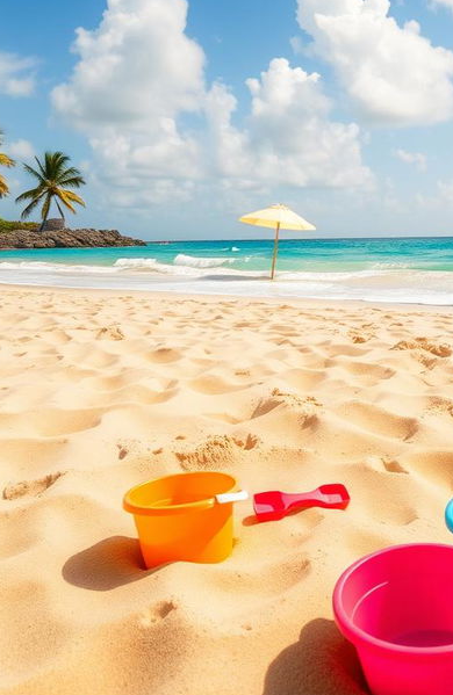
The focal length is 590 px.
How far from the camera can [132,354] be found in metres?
4.14

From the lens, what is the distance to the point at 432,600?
131 centimetres

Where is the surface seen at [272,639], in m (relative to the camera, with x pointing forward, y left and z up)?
(1.32, -0.10, -0.61)

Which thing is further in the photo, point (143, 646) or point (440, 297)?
point (440, 297)

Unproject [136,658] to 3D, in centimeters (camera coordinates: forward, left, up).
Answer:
(134, 18, -64)

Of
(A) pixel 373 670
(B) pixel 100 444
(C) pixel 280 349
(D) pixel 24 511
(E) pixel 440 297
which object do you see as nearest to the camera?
(A) pixel 373 670

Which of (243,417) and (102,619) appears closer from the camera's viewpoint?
(102,619)

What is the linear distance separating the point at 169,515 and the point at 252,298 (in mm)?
7969

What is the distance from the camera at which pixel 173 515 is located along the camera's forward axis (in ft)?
5.26

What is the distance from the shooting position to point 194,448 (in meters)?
2.35

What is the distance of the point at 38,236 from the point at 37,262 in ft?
59.0

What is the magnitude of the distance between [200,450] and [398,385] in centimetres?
126

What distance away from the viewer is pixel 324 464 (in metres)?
2.21

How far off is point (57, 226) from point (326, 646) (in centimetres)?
4611

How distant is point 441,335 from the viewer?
4617 millimetres

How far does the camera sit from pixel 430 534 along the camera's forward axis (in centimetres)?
171

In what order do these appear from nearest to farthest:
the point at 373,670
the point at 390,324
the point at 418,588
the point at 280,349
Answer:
1. the point at 373,670
2. the point at 418,588
3. the point at 280,349
4. the point at 390,324

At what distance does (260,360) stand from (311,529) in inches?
83.7

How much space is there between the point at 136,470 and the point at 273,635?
3.37 feet

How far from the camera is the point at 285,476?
2.19 metres

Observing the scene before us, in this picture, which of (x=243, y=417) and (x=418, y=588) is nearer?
(x=418, y=588)

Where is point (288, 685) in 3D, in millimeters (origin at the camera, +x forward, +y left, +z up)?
(1201, -124, -641)

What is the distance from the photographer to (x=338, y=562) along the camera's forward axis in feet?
5.23
